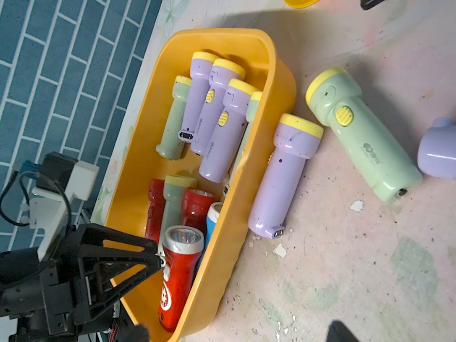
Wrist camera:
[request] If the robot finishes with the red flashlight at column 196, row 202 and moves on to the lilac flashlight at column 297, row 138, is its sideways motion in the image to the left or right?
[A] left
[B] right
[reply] [B]
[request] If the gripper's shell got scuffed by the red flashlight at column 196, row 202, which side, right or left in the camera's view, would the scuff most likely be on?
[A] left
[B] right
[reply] [A]
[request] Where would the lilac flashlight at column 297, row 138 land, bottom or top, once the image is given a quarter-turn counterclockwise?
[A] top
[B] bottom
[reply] [A]
